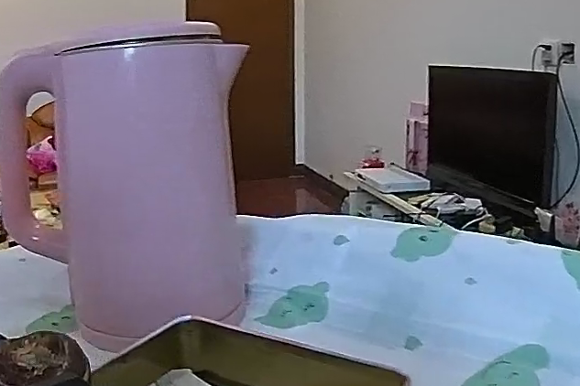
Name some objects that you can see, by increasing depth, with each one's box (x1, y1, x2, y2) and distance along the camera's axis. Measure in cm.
black television: [427, 65, 559, 214]; 191.3 cm
pink floral pillow: [26, 136, 58, 177]; 298.2 cm

